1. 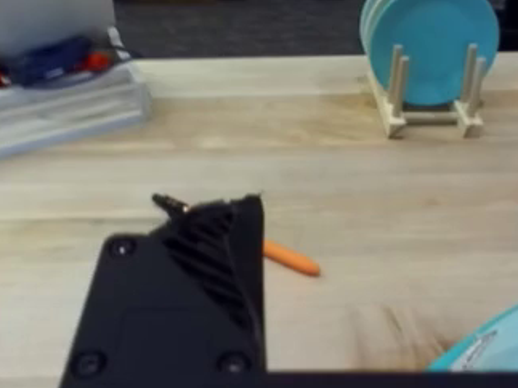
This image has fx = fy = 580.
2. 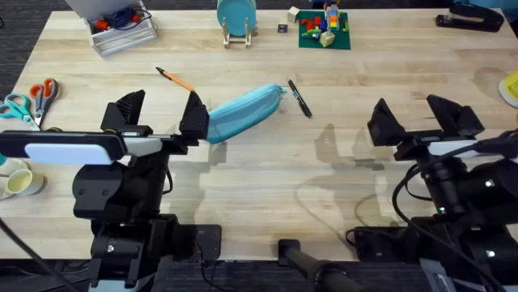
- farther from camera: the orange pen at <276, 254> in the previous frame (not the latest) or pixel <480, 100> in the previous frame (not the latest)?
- Pixel <480, 100> in the previous frame (not the latest), by depth.
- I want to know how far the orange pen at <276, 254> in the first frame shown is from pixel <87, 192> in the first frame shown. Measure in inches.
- Somewhere around 6.7 in.
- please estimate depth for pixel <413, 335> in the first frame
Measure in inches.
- It's about 14.0 in away.
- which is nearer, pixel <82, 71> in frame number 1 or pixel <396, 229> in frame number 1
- The nearer one is pixel <396, 229> in frame number 1.
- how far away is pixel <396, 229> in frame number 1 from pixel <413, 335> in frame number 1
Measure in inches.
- About 3.7 in apart.
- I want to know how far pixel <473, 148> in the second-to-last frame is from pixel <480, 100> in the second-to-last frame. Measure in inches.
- About 3.5 in.
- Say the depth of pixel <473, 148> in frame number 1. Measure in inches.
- 19.9 in.
